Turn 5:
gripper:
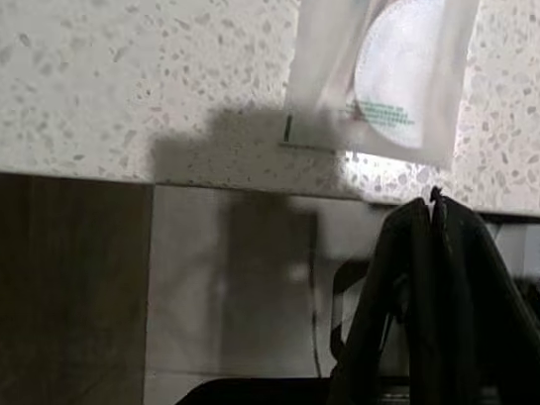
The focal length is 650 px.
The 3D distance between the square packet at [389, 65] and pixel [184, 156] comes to 0.086m.
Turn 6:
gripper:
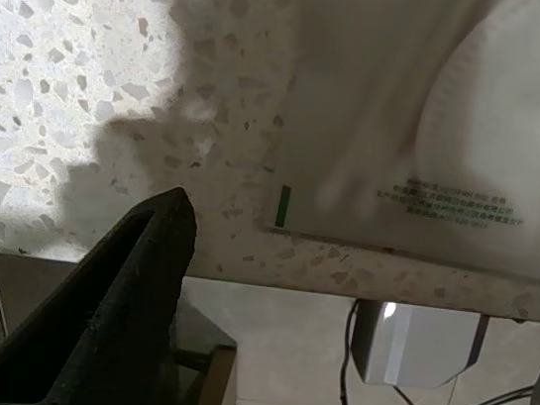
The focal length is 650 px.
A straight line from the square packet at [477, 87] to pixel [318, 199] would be 0.038m long.
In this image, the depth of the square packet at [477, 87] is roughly 0.117m.
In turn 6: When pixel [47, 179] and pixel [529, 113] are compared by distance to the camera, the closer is pixel [529, 113].
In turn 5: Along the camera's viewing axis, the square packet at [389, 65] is 0.248m out.
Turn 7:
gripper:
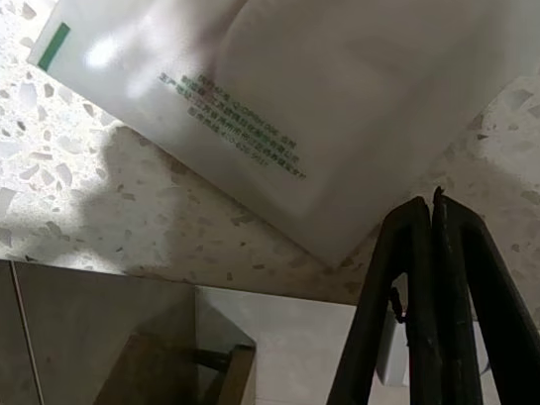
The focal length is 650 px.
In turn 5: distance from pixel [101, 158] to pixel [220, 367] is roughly 1.016m
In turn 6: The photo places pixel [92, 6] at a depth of 0.125m.
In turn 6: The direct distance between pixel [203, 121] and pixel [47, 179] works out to 0.037m.
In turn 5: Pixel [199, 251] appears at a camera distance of 1.205m.
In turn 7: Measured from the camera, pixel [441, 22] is 0.108m away.
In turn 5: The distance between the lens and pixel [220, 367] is 1.227m.
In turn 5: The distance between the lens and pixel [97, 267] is 0.924m.
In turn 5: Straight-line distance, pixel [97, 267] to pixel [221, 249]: 0.313m.
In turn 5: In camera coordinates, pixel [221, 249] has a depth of 1.202m.
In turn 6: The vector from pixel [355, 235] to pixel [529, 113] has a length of 0.043m.
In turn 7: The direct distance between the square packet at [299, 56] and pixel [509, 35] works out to 0.037m.
